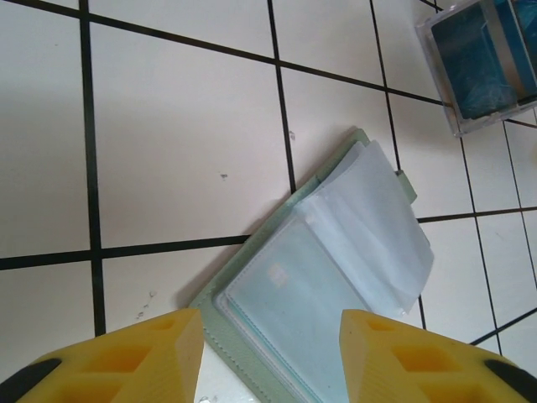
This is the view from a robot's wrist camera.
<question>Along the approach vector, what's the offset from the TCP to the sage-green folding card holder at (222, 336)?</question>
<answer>3.6 cm</answer>
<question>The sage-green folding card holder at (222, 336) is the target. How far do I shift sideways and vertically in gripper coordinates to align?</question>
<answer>Left: 2.1 cm and down: 4.5 cm</answer>
